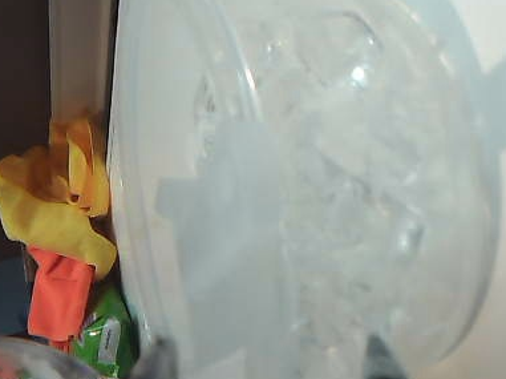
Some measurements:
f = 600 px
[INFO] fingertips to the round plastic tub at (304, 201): 5.7 centimetres
